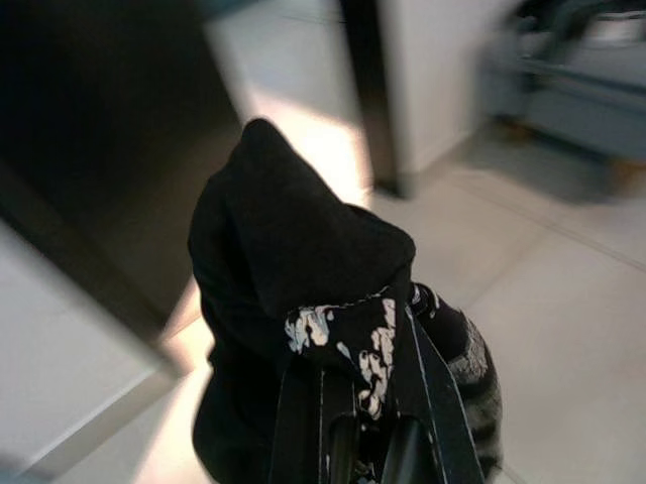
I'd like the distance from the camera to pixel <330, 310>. 7.1 centimeters
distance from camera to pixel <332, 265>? 7.6 centimeters
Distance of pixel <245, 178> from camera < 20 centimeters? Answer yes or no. yes
